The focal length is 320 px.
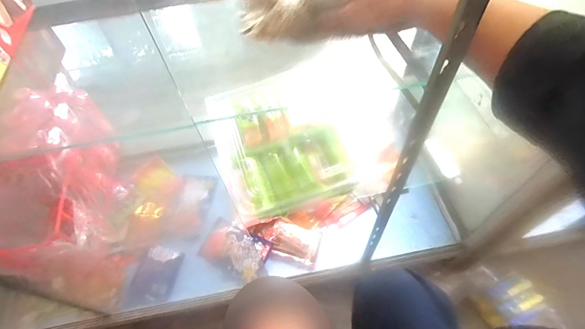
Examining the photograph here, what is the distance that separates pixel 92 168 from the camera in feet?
1.919

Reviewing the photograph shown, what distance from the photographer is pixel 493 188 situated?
0.720 m

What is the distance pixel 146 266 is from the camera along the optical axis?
0.859 m

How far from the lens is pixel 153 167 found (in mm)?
1036

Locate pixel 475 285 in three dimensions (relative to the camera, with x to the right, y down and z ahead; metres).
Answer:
(0.503, 0.333, 0.886)

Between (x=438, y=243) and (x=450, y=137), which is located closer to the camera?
(x=450, y=137)

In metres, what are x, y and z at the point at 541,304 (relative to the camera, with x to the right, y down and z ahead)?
(0.621, 0.348, 0.804)

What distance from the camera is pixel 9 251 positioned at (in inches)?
19.22

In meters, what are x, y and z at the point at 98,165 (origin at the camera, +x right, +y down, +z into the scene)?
(-0.363, 0.002, 0.603)

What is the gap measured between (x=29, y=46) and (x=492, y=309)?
112.3 centimetres

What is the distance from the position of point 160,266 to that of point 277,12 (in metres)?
0.741

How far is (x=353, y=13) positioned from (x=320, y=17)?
3.8 cm

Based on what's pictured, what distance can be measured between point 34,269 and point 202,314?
50.5cm

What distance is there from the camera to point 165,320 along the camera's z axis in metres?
0.875

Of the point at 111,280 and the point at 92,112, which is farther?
the point at 111,280

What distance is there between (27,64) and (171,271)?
0.587 metres

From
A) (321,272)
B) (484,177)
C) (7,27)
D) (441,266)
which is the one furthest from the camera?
(441,266)

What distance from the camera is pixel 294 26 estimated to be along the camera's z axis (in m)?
0.375

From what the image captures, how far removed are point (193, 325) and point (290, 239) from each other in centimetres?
36.8

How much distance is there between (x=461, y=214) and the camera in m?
0.796

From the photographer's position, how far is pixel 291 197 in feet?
1.892

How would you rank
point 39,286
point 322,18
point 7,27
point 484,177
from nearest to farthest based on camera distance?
point 322,18 → point 7,27 → point 39,286 → point 484,177

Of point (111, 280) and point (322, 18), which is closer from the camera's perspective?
point (322, 18)
